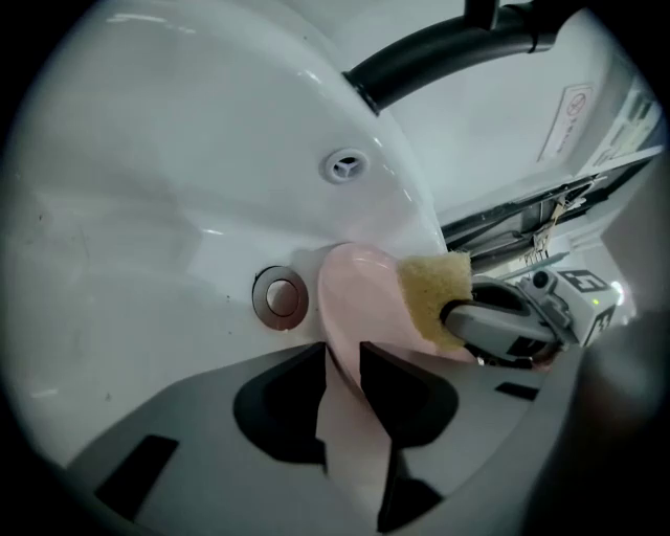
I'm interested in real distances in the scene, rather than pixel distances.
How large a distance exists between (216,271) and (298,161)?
0.095 metres

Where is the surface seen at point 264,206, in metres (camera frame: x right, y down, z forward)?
(-0.053, -0.045, 0.107)

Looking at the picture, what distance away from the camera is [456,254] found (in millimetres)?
98

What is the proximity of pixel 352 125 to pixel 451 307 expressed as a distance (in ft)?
0.449

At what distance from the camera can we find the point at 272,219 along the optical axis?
4.80 inches

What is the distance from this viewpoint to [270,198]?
10.2cm

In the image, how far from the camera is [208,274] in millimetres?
95

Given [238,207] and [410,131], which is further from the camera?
[410,131]

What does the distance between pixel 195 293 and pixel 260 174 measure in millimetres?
90

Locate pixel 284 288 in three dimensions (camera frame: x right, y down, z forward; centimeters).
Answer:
(-4.8, 2.0, 14.2)

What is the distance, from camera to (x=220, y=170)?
2.70 inches

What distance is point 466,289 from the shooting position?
9.6 cm

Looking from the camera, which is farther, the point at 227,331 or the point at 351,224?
the point at 351,224

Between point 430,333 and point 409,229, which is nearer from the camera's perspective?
point 430,333

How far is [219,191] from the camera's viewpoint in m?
0.080

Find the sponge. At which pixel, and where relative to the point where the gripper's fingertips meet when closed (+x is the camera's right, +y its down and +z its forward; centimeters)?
[436,294], offset (6.9, -3.2, -0.1)

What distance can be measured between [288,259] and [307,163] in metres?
0.089

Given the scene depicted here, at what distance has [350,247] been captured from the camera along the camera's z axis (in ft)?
0.659
